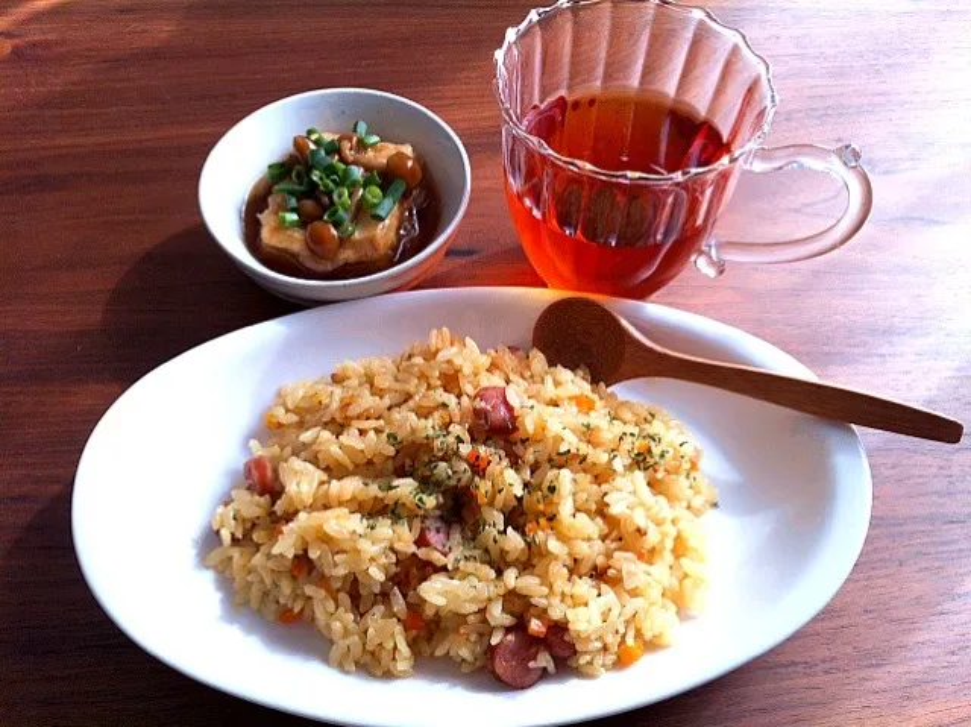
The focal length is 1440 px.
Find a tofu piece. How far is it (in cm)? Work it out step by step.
Location: (349, 251)
Edges: (260, 237), (396, 243)
Size in pixels = sqrt((396 - 260)^2 + (243 - 237)^2) = 136 px
Real size: about 5.0 cm
Depth = focal length * real size / size in pixels = 1440 * 5.0 / 136 = 52.9 cm
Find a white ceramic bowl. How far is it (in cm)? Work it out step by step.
Location: (275, 146)
Edges: (199, 191), (469, 170)
Size in pixels = sqrt((469 - 199)^2 + (191 - 170)^2) = 271 px
Real size: about 10.4 cm
Depth = focal length * real size / size in pixels = 1440 * 10.4 / 271 = 55.3 cm
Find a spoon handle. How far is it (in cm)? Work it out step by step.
Location: (815, 396)
Edges: (654, 363), (961, 433)
Size in pixels = sqrt((961 - 654)^2 + (433 - 363)^2) = 315 px
Real size: about 10.5 cm
Depth = focal length * real size / size in pixels = 1440 * 10.5 / 315 = 48.0 cm
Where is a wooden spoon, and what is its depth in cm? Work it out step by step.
Location: (648, 358)
Edges: (533, 328), (961, 434)
Size in pixels = sqrt((961 - 533)^2 + (434 - 328)^2) = 441 px
Real size: about 15.3 cm
Depth = focal length * real size / size in pixels = 1440 * 15.3 / 441 = 50.0 cm
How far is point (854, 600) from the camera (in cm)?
47.8
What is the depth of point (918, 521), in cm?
49.7
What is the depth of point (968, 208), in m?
0.586
